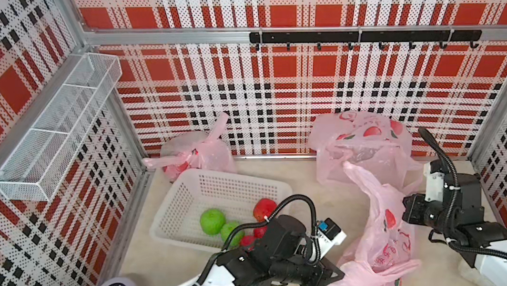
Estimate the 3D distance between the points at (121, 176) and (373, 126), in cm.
82.4
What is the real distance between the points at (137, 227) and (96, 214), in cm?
11.8
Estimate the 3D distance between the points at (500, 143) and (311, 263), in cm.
84.7
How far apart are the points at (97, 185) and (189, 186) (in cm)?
25.4
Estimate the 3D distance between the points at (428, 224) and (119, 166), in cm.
95.2
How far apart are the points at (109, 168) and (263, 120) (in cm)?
50.3
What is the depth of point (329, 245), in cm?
67.6
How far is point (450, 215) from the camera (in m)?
0.63
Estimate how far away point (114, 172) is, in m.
1.10
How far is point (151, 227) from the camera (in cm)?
93.6
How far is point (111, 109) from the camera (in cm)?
106.1
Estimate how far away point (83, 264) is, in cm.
93.0
